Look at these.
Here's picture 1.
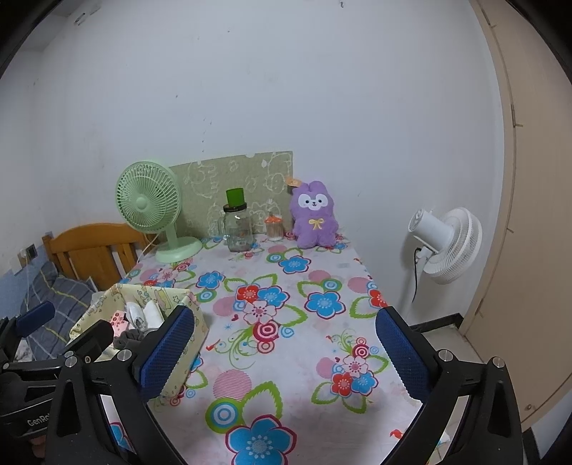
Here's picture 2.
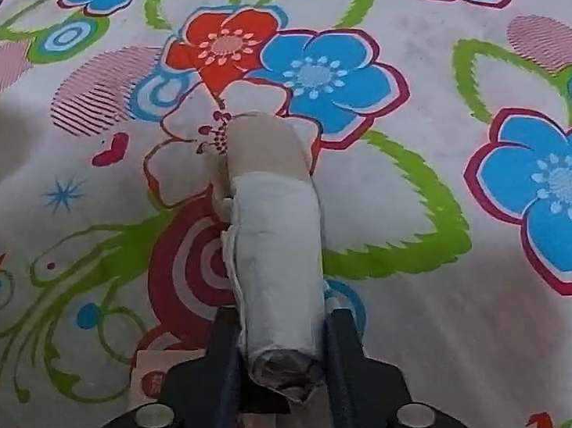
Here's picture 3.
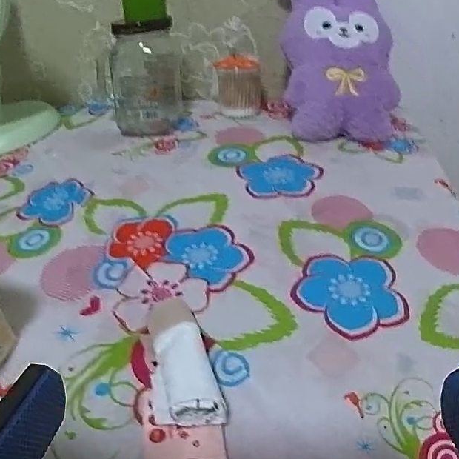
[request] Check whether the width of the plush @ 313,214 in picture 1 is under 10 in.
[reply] yes
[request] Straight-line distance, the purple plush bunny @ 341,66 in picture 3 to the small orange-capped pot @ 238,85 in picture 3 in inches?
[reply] around 5.4 in
